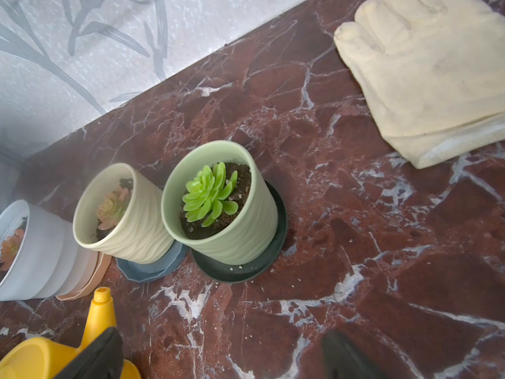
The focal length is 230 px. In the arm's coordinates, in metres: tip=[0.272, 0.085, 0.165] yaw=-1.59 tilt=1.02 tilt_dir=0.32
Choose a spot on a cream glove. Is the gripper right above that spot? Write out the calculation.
Cream glove: pixel (455, 76)
Where the gripper would land: (300, 335)
Error right in the image ≈ 0.190 m
Error up in the image ≈ 0.225 m
Image right, in the arm's axes = (cos(yaw), sin(yaw)) = (cos(-1.59), sin(-1.59)) = (-0.019, -1.000)
Image up, in the arm's axes = (-sin(yaw), cos(yaw)) = (1.000, -0.019)
Move = error right × image right + error up × image up = 0.190 × (-0.019, -1.000) + 0.225 × (1.000, -0.019) = (0.221, -0.194) m
Goal = tip + move = (0.272, 0.085) + (0.221, -0.194) = (0.493, -0.109) m
Length of the move = √(0.221² + (-0.194)²) = 0.294 m
Lined up (within 0.02 m)? 0.294 ≥ 0.02, so no
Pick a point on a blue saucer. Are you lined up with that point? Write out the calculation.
Blue saucer: pixel (140, 273)
Where the gripper would land: (300, 335)
Error right in the image ≈ -0.214 m
Error up in the image ≈ 0.072 m
Image right, in the arm's axes = (cos(yaw), sin(yaw)) = (cos(-1.59), sin(-1.59)) = (-0.019, -1.000)
Image up, in the arm's axes = (-sin(yaw), cos(yaw)) = (1.000, -0.019)
Move = error right × image right + error up × image up = -0.214 × (-0.019, -1.000) + 0.072 × (1.000, -0.019) = (0.076, 0.213) m
Goal = tip + move = (0.272, 0.085) + (0.076, 0.213) = (0.348, 0.298) m
Length of the move = √(0.076² + 0.213²) = 0.226 m
Lined up (within 0.02 m)? 0.226 ≥ 0.02, so no
